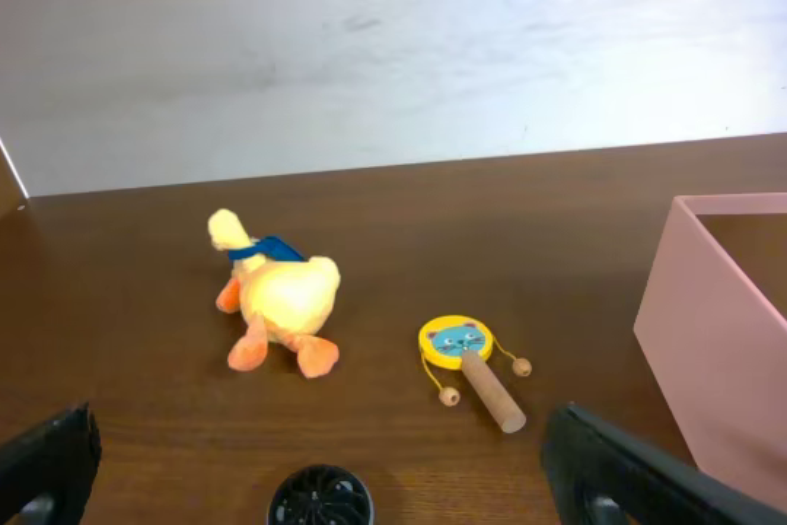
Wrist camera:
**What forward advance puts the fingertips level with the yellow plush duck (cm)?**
22.2 cm

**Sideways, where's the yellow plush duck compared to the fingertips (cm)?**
left: 3.0 cm

